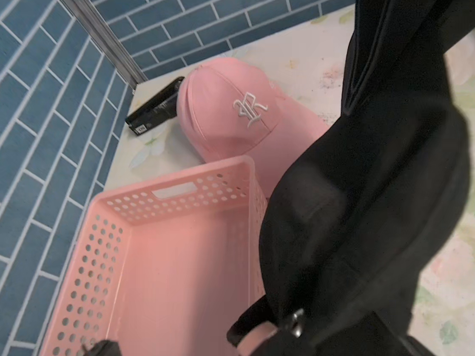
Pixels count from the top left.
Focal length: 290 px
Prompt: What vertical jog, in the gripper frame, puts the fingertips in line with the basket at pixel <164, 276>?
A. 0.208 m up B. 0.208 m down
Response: B.

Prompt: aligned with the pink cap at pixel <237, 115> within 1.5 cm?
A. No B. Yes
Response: A.

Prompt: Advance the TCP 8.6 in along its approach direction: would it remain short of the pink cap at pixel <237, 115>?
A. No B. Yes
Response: B.

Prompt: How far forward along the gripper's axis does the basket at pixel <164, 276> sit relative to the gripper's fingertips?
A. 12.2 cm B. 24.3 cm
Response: B.

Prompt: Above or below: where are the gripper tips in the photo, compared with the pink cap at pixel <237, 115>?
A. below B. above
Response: A.

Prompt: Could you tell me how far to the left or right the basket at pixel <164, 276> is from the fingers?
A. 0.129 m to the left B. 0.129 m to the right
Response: A.

